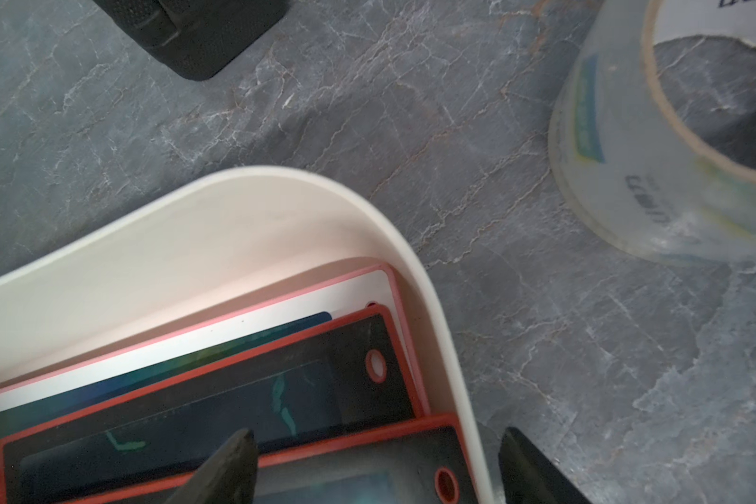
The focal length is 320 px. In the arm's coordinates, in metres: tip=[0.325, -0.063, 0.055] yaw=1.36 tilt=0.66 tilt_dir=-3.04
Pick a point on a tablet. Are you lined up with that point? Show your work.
Tablet: at (365, 498)
Spot straight below the gripper: (393, 436)
Offset right in the image ≈ -0.011 m
Offset up in the image ≈ -0.021 m
Image right, in the arm's axes = (cos(yaw), sin(yaw)) = (cos(1.36), sin(1.36)) = (0.209, 0.978)
Image up, in the arm's axes = (-sin(yaw), cos(yaw)) = (-0.978, 0.209)
Move = offset right * image right + offset up * image up = -0.011 * (0.209, 0.978) + (-0.021) * (-0.978, 0.209) = (0.018, -0.015) m
New position = tip + move = (0.325, -0.063) + (0.018, -0.015) = (0.343, -0.078) m
Length of the move = sqrt(0.018^2 + (-0.015)^2) = 0.023 m
Lined up (within 0.02 m)? 0.023 >= 0.02, so no
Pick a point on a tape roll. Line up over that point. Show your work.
Tape roll: at (678, 206)
Spot straight below the gripper: (393, 436)
Offset right in the image ≈ 0.084 m
Offset up in the image ≈ 0.067 m
Image right, in the arm's axes = (cos(yaw), sin(yaw)) = (cos(1.36), sin(1.36)) = (0.209, 0.978)
Image up, in the arm's axes = (-sin(yaw), cos(yaw)) = (-0.978, 0.209)
Move = offset right * image right + offset up * image up = 0.084 * (0.209, 0.978) + 0.067 * (-0.978, 0.209) = (-0.048, 0.096) m
New position = tip + move = (0.325, -0.063) + (-0.048, 0.096) = (0.277, 0.033) m
Length of the move = sqrt((-0.048)^2 + 0.096^2) = 0.107 m
Lined up before the move (within 0.02 m)? 0.107 >= 0.02, so no
